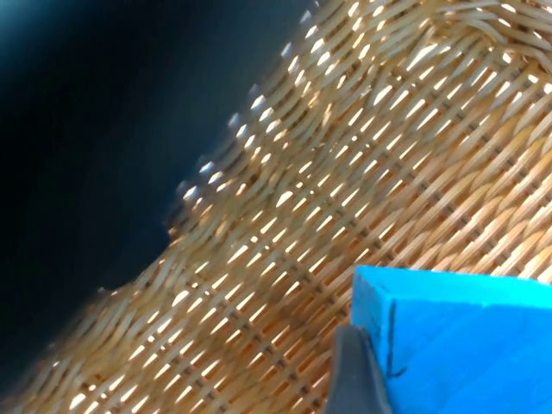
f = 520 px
the blue cube at (466, 341) observed depth (centimetres) = 9.7
the woven floor at (285, 260) observed depth (centimetres) = 18.3
the spot at pixel (411, 15) observed depth (centimetres) = 19.0
the spot at pixel (351, 178) observed depth (centimetres) = 18.5
